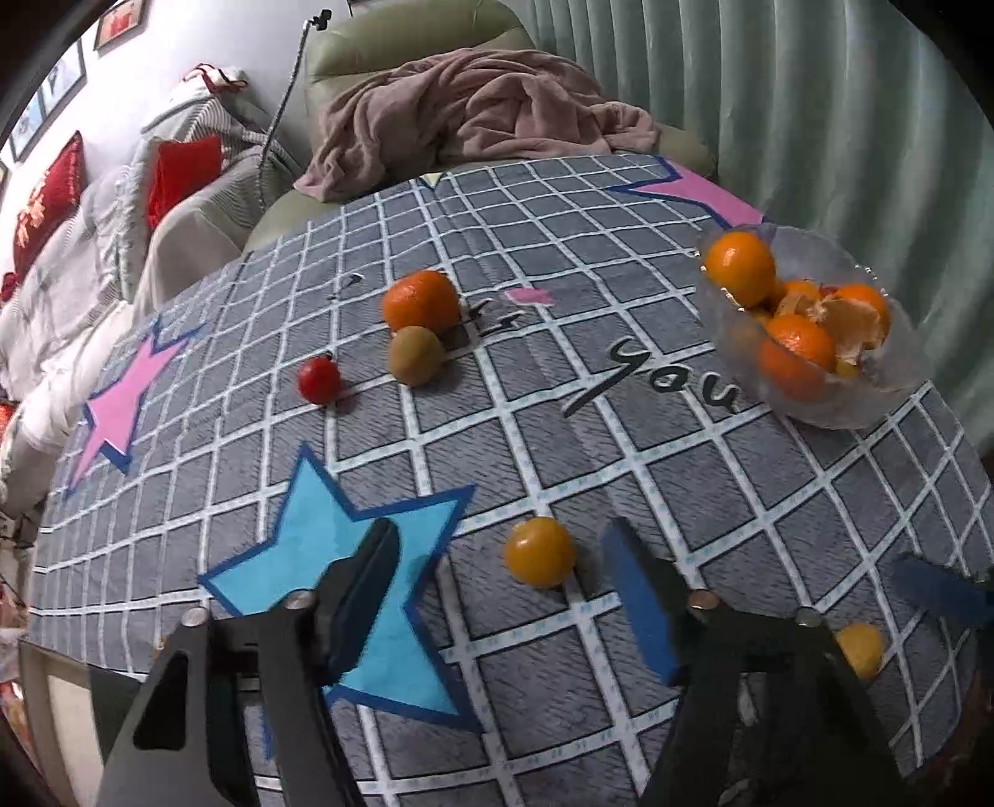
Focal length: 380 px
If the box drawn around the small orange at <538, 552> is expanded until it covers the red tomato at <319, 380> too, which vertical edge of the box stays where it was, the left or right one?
right
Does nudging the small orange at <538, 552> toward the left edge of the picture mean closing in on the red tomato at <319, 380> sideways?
yes
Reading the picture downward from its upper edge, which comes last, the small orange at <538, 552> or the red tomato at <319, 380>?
the small orange
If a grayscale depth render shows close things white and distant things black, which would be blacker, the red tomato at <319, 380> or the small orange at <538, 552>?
the red tomato
